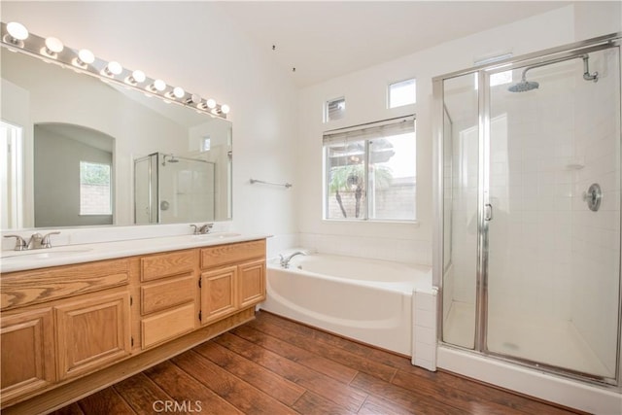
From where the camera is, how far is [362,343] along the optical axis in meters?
1.96

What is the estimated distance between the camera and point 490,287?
1.86 meters

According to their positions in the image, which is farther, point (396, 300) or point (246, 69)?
point (246, 69)

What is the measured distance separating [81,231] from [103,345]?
78cm

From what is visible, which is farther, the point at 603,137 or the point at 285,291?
the point at 285,291

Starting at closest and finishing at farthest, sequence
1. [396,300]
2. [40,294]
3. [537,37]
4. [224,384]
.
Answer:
[40,294] < [224,384] < [396,300] < [537,37]

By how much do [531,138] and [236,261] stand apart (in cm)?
266

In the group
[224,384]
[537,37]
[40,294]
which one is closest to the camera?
[40,294]

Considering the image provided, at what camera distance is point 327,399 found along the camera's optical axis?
1.38m

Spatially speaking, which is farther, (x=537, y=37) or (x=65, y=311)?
(x=537, y=37)

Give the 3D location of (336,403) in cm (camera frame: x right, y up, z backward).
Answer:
(14, -107, -135)

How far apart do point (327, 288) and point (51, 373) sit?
169cm

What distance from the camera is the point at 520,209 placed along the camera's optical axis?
202 centimetres

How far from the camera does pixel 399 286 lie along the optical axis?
196 centimetres

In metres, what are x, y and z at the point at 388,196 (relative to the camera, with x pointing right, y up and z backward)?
(0.92, 0.13, -2.96)

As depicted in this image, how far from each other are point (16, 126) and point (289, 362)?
221cm

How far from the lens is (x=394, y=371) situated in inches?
63.9

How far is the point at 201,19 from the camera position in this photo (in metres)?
2.37

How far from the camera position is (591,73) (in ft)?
5.36

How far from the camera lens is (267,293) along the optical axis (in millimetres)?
2531

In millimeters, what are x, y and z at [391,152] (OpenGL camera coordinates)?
(952, 658, -2939)

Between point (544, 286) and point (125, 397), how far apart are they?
309cm

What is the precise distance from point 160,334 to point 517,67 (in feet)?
9.49
